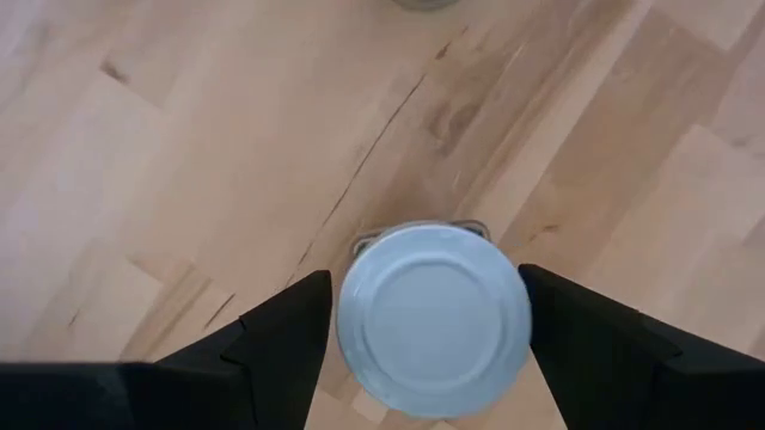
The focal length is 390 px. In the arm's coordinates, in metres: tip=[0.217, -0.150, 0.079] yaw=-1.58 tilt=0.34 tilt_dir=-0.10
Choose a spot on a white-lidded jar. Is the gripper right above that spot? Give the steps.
White-lidded jar: at (433, 313)
Spot straight below the gripper: (421, 285)
Offset right in the picture ~ 0.000 m
Offset up in the picture ~ -0.003 m
Picture right, in the arm's axes = (cos(yaw), sin(yaw)) = (cos(-1.58), sin(-1.58)) = (-0.009, -1.000)
Picture up, in the arm's axes = (-sin(yaw), cos(yaw)) = (1.000, -0.009)
Move = offset right * picture right + offset up * picture up = 0.000 * (-0.009, -1.000) + (-0.003) * (1.000, -0.009) = (-0.003, 0.000) m
New position = tip + move = (0.217, -0.150) + (-0.003, 0.000) = (0.214, -0.150) m
Length of the move = sqrt((-0.003)**2 + 0.000**2) = 0.003 m
Lined up (within 0.02 m)? 0.003 < 0.02, so yes
